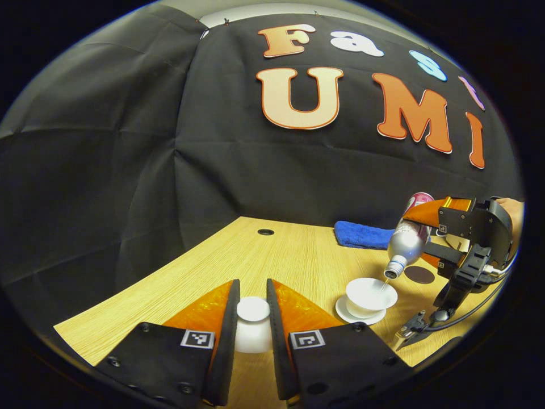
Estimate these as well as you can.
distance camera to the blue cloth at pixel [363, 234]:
56.4 cm
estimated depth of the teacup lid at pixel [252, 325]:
8.7 cm
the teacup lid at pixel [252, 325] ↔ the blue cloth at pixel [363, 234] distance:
57.7 cm
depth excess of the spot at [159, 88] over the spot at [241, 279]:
10.5 cm
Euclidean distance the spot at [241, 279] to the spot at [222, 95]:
72.5 cm
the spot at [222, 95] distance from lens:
58.6 cm
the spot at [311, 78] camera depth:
52.0 cm
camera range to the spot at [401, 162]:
52.8 cm
